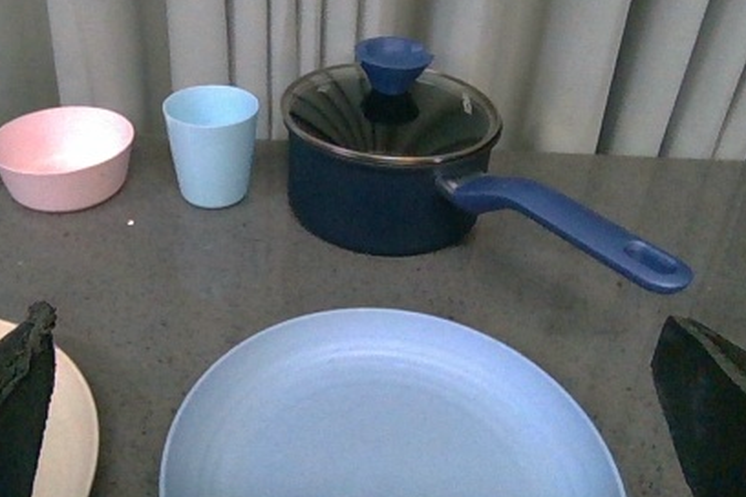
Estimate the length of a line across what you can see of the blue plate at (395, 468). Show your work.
Actual size ~ 22.3 cm
Edge pixels: (163, 456), (611, 456)
Apparent size = 611 - 163 = 448 px
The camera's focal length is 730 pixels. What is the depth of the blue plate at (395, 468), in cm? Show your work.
Depth = focal length * actual size / apparent size = 730 * 22.3 / 448 = 36.3 cm
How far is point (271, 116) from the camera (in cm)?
70.2
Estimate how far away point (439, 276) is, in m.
0.533
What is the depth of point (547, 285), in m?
0.526
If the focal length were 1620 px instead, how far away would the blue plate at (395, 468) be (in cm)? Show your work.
Depth = focal length * actual size / apparent size = 1620 * 22.3 / 448 = 80.6 cm
